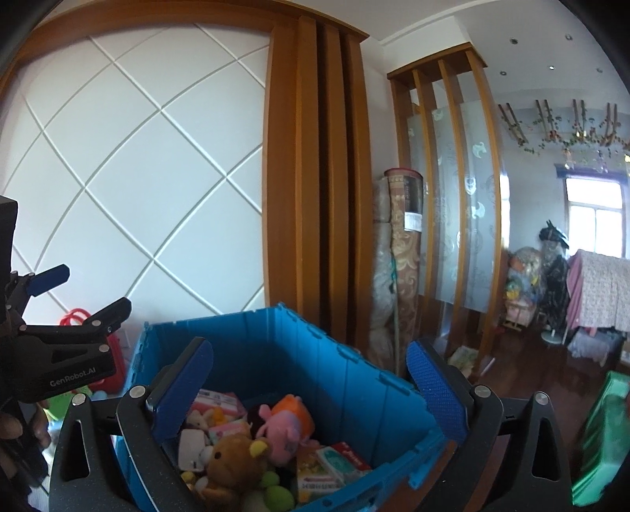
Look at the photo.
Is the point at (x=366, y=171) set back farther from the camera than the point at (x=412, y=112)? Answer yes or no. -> no
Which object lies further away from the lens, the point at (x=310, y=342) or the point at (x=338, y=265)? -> the point at (x=338, y=265)
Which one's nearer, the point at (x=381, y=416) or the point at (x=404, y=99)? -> the point at (x=381, y=416)
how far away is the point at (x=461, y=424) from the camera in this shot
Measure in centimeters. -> 6.0cm
